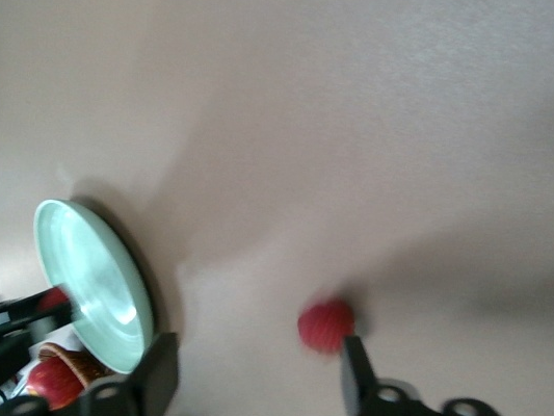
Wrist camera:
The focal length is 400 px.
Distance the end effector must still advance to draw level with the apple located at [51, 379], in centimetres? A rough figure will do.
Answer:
around 30 centimetres
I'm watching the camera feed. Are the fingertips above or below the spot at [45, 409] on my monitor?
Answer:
above
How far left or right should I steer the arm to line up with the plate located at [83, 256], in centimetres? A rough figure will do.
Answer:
20 centimetres left
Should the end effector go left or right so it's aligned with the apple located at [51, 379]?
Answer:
left
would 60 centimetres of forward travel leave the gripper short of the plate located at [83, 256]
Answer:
no
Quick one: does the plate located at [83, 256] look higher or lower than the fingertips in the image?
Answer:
higher
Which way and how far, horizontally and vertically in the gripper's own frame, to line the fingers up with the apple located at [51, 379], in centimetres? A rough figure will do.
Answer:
27 centimetres left, 19 centimetres down
